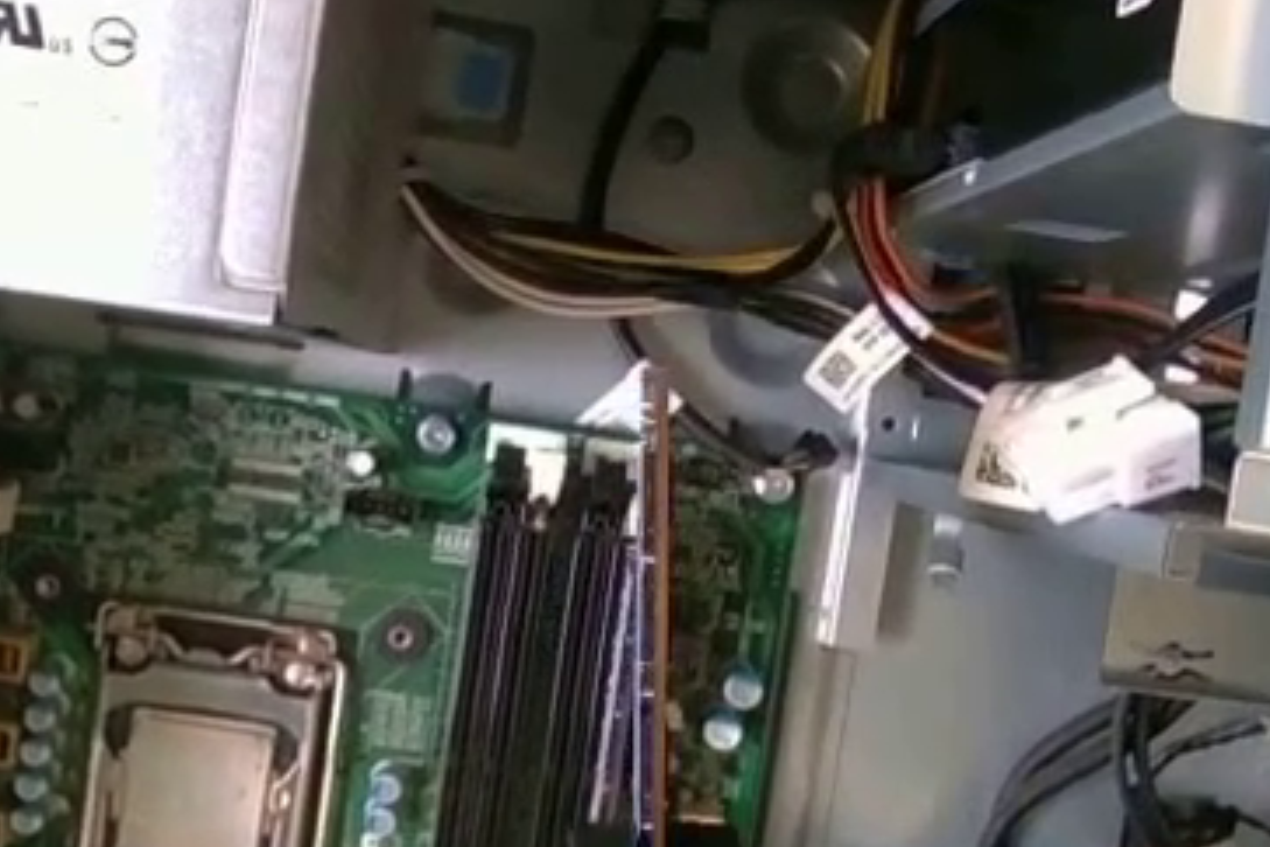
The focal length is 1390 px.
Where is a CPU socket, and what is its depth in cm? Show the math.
Position in the image: (218, 708)
Edge pixels: (92, 762), (329, 781)
Apparent size = √((329 − 92)² + (781 − 762)²) = 238 px
Physical size ≈ 4.9 cm
Depth = focal length × physical size ÷ apparent size = 1390 × 4.9 ÷ 238 = 28.6 cm
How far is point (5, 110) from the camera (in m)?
0.15
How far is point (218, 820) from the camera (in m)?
0.29
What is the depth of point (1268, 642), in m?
0.26
